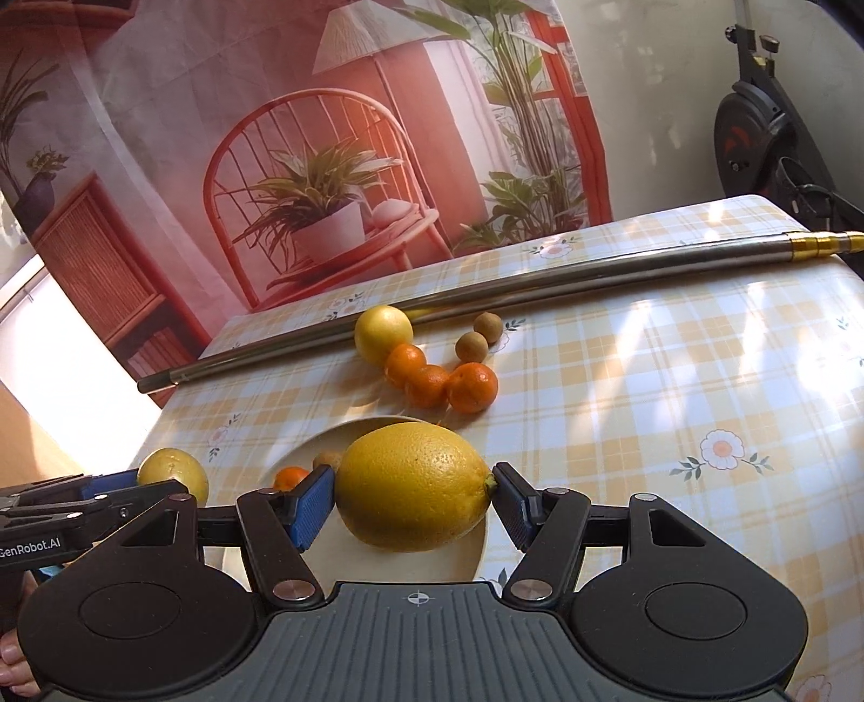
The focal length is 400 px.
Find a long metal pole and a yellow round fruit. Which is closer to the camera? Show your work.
Long metal pole: at (688, 259), depth: about 29.7 cm
Yellow round fruit: at (412, 486), depth: about 11.7 cm
Depths: 11.7 < 29.7
Closer: yellow round fruit
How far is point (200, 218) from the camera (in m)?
0.625
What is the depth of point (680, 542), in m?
0.066
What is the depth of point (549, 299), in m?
0.370
